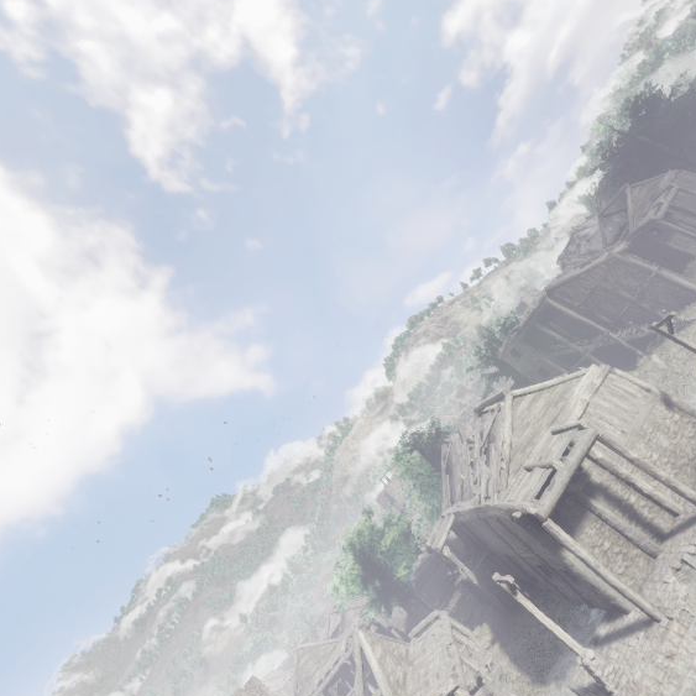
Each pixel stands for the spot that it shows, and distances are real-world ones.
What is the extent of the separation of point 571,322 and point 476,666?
27119mm

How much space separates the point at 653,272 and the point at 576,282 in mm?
5208

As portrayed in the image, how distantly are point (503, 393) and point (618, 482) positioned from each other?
20.3ft

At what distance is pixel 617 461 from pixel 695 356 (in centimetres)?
1318

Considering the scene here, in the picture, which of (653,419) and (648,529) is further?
(653,419)

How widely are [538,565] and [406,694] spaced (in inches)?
343

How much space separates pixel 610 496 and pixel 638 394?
5482 millimetres

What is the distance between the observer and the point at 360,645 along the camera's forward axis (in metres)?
19.9

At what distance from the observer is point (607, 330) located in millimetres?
31046

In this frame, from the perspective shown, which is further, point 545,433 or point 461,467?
point 461,467

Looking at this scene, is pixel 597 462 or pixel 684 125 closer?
pixel 597 462

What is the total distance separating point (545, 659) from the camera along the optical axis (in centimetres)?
1920

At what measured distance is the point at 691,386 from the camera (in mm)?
23583

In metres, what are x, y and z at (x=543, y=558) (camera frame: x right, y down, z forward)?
(9.22, 9.90, 18.22)

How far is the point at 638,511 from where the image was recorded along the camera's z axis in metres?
16.9

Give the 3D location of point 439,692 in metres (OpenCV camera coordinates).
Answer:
(3.73, 13.92, 15.57)

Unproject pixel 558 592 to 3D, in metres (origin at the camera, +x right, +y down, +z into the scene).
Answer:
(10.77, 12.51, 19.73)

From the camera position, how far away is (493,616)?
950 inches

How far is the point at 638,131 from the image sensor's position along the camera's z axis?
43.6 meters

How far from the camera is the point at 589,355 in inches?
1270

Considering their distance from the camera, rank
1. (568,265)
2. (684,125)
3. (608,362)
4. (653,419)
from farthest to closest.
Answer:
(568,265)
(684,125)
(608,362)
(653,419)

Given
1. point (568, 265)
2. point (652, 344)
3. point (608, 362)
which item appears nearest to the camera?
point (652, 344)

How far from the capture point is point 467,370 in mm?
44638
